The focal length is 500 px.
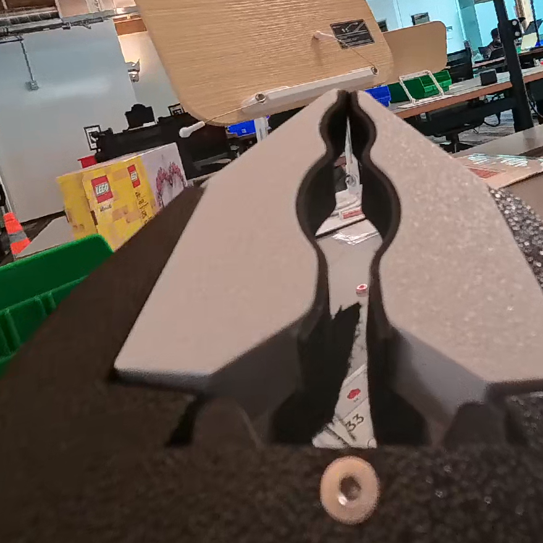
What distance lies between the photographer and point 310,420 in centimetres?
26.8

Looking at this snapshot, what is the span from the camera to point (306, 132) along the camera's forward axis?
10.8cm

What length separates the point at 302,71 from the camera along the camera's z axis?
0.584 meters

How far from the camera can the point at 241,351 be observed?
7.2 cm

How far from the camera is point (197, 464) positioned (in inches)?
2.36

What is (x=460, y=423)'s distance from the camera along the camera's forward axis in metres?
0.062

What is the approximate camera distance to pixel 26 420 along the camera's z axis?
0.070m

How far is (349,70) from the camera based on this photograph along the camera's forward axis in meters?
0.620

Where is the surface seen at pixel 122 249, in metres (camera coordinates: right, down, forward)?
(-0.024, -0.005, 0.088)

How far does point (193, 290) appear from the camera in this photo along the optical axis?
0.266ft
